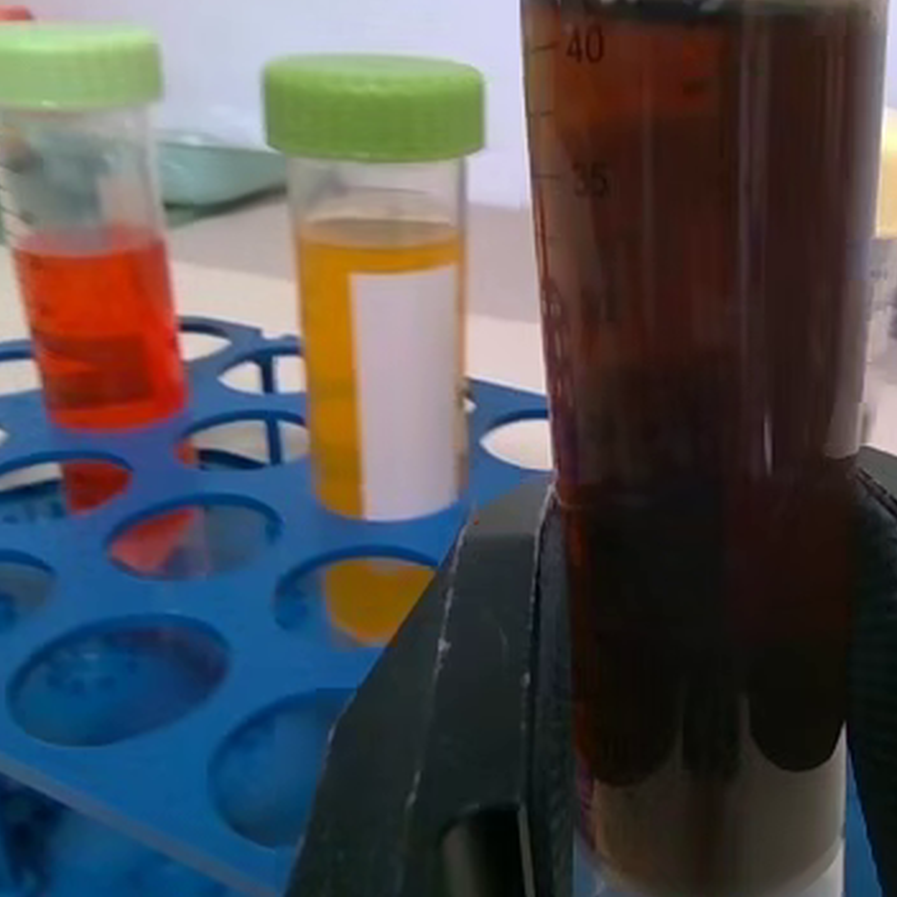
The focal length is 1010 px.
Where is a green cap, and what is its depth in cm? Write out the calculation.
Position in the image: (365, 110)
Edge pixels: (266, 109), (482, 109)
Size in pixels = 482 - 266 = 216 px
Actual size ≈ 3.4 cm
Depth = focal length × actual size / size in pixels = 1010 × 3.4 / 216 = 15.9 cm
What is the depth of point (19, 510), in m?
0.188
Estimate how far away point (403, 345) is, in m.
0.173
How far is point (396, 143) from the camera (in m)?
0.155
